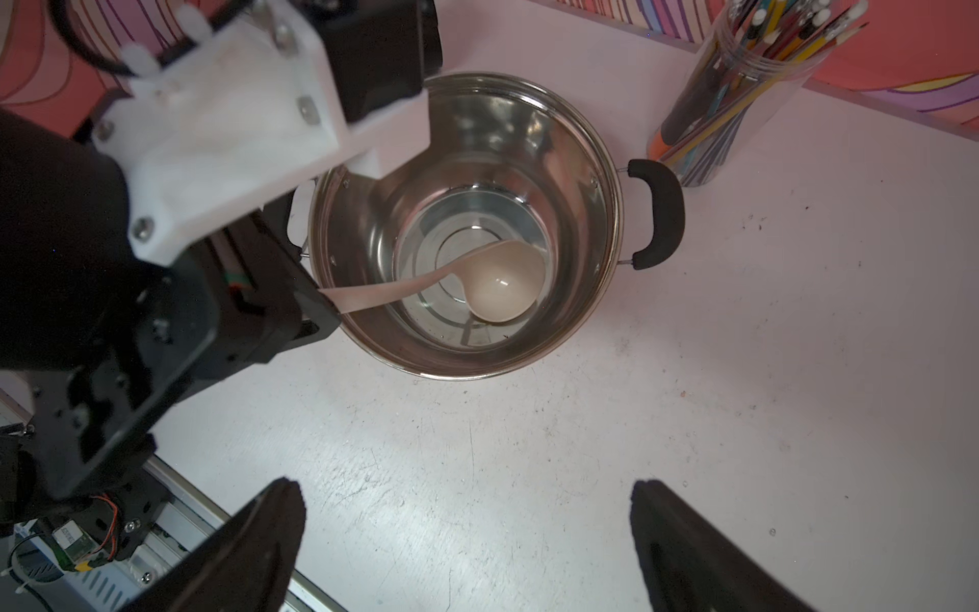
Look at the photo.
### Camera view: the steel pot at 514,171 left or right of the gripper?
right

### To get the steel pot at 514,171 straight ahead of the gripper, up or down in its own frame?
up

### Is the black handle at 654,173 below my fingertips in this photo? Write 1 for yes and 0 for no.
0

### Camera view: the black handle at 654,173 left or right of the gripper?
right

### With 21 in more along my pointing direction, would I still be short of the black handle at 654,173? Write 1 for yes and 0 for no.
0

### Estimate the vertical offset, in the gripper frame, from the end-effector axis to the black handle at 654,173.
up: 5.5 cm

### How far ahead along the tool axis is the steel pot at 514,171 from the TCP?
33.8 cm

